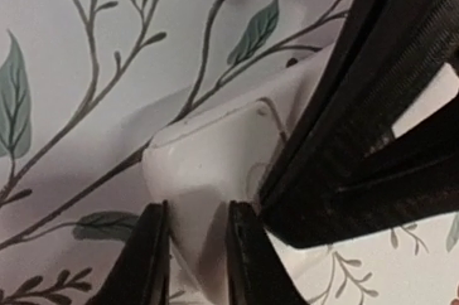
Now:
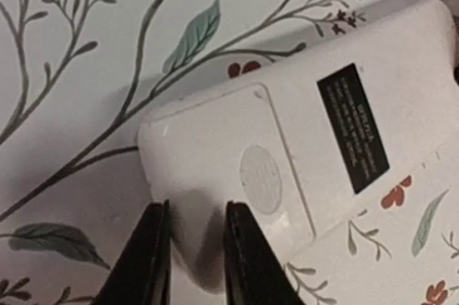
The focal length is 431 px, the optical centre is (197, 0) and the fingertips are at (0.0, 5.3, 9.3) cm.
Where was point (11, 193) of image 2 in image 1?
[78, 180]
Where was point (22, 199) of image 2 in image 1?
[88, 187]
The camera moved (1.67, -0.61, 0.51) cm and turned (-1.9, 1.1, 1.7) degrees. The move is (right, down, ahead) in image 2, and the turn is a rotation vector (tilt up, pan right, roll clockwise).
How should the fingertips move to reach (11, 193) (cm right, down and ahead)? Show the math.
Match in image 1: (78, 180)
Lens distortion: too large to triangulate
Depth by eye ≈ 9.6 cm
Right of the camera ≈ -4.8 cm
Down from the camera ≈ 5.0 cm
Offset = (right, down, depth) - fingertips = (-4.8, 5.0, 9.6) - (0.0, 5.3, 9.3) = (-4.8, -0.3, 0.3) cm
Would closing now pinch that exact spot? maybe
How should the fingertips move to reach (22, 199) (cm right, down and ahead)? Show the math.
Match in image 1: (88, 187)
Lens distortion: too large to triangulate
Depth by eye ≈ 9.7 cm
Right of the camera ≈ -4.5 cm
Down from the camera ≈ 5.1 cm
Offset = (right, down, depth) - fingertips = (-4.5, 5.1, 9.7) - (0.0, 5.3, 9.3) = (-4.5, -0.2, 0.4) cm
Would closing now pinch that exact spot? maybe
